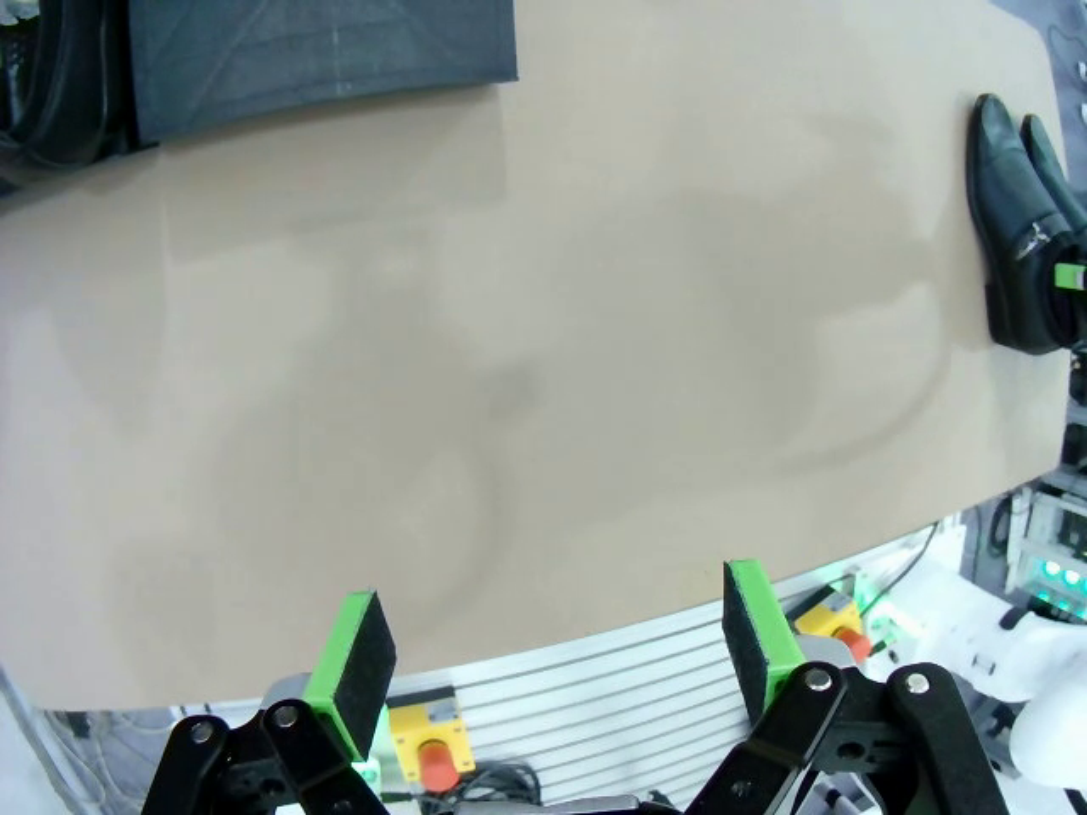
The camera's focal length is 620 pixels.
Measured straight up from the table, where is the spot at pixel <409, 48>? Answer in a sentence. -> Measured up from the table, the spot at pixel <409, 48> is at 2.5 inches.
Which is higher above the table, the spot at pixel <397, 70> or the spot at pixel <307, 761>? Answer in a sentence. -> Of the spot at pixel <397, 70> and the spot at pixel <307, 761>, the spot at pixel <307, 761> is higher.
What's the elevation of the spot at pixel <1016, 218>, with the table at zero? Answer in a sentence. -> Measured up from the table, the spot at pixel <1016, 218> is at 2.1 inches.
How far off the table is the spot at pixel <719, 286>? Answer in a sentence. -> The spot at pixel <719, 286> is 0.0 inches above the table.
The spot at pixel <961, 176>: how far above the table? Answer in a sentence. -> The spot at pixel <961, 176> is 0.0 inches above the table.
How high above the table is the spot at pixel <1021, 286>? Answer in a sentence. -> The spot at pixel <1021, 286> is 2.1 inches above the table.
